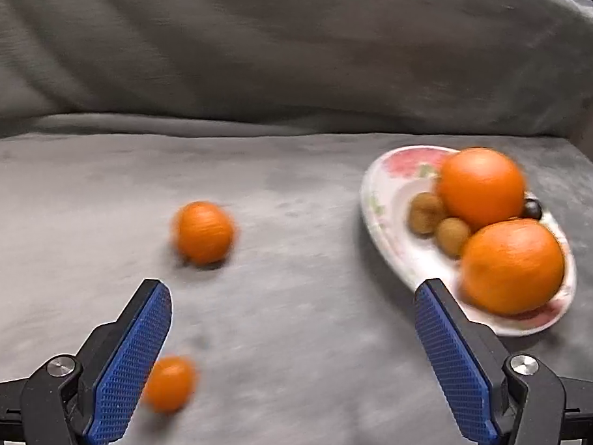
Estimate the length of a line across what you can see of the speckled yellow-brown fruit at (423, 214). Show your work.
Physical size ≈ 3.1 cm
Edge pixels: (412, 231), (437, 196)
Size in pixels = √((437 − 412)² + (231 − 196)²) = 43 px
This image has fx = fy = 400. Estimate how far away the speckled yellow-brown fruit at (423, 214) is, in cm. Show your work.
Distance from the camera = focal length × physical size ÷ size in pixels = 400 × 3.1 ÷ 43 = 28.8 cm
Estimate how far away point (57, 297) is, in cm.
18.8
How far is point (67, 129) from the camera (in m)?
0.290
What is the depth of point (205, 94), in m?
0.312
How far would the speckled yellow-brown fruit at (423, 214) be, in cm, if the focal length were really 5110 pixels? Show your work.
Distance from the camera = focal length × physical size ÷ size in pixels = 5110 × 3.1 ÷ 43 = 368.4 cm
